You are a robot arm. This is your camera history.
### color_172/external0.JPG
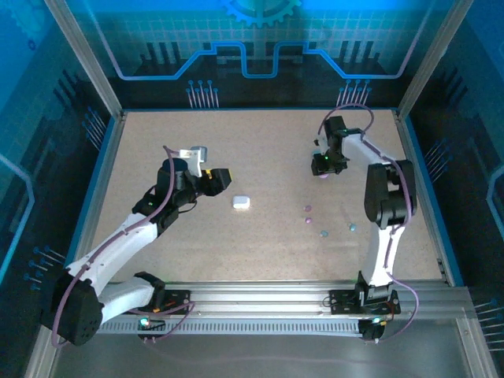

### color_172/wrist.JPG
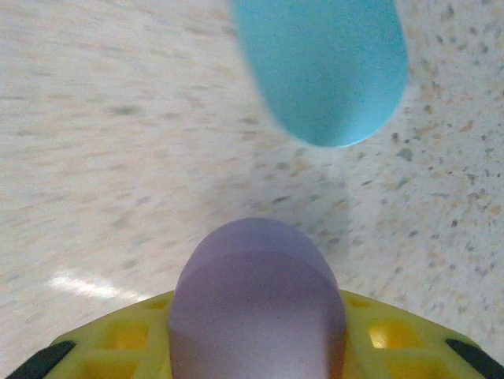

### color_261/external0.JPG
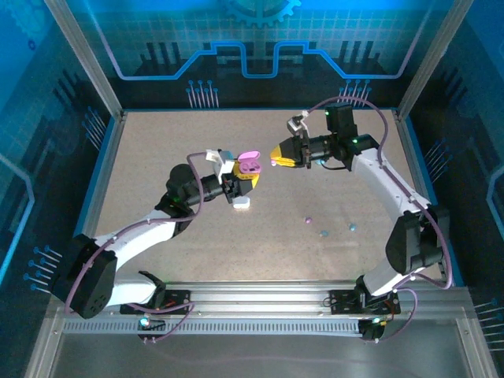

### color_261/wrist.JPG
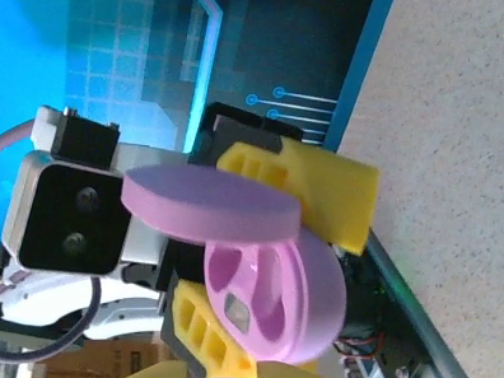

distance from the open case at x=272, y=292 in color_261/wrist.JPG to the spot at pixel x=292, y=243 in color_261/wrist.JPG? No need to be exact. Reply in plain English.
Best guess: 17 millimetres.

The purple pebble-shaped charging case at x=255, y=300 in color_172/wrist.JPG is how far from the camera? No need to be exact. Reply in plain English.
That's 63 millimetres.

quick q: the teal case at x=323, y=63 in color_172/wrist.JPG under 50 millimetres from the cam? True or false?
False

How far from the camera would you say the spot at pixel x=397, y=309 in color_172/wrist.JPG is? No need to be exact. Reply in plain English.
The camera is 74 millimetres from the spot at pixel x=397, y=309 in color_172/wrist.JPG.

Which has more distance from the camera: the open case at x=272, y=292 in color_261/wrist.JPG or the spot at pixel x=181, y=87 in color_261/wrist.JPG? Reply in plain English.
I'd go with the spot at pixel x=181, y=87 in color_261/wrist.JPG.

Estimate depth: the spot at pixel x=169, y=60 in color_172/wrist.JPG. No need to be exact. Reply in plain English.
The depth is 107 millimetres.

